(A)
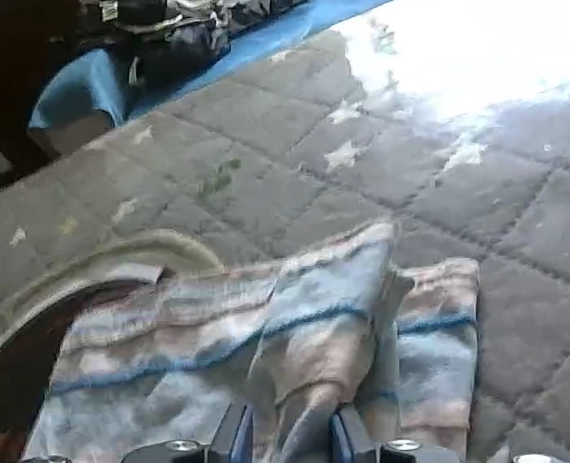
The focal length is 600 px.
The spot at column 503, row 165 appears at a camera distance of 275 millimeters.
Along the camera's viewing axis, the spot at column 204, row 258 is 346 millimeters out.
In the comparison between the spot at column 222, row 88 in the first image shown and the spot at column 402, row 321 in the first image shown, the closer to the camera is the spot at column 402, row 321 in the first image shown.
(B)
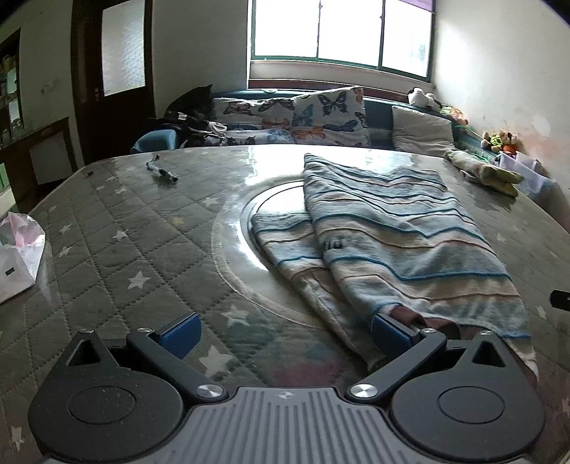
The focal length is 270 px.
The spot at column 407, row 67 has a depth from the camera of 2387 millimeters.
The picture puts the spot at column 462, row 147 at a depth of 1938 millimeters.
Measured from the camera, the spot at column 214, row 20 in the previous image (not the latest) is 1632 millimeters away.
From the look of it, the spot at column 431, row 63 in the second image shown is 2296 millimeters from the camera.
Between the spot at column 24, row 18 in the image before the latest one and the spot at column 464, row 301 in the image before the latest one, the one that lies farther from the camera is the spot at column 24, row 18 in the image before the latest one.
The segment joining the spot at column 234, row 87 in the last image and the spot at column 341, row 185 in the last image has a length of 2010 millimeters.
